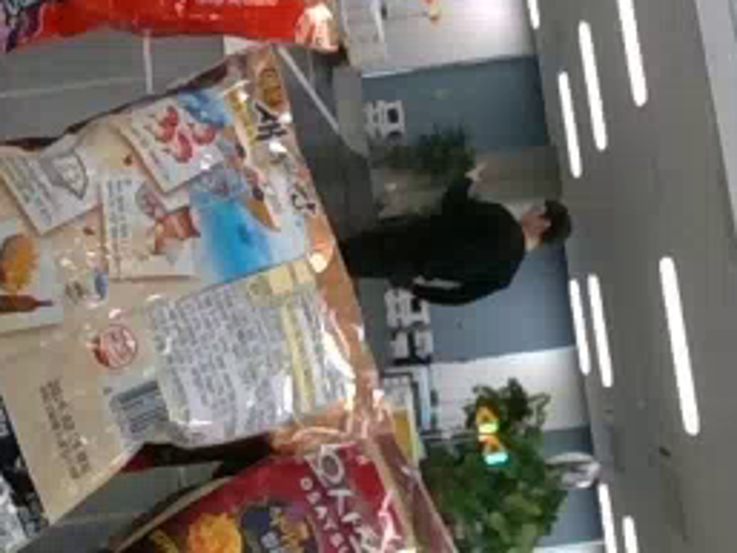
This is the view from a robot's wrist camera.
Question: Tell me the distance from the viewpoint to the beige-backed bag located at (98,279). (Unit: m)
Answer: 0.412

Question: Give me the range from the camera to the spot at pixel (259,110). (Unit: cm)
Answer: 47.0

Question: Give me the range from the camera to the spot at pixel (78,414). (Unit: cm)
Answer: 40.2

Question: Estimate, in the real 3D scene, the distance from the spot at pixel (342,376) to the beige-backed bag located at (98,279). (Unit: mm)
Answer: 109

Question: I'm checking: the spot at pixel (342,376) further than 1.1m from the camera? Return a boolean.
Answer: False

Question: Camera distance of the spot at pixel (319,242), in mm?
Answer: 471

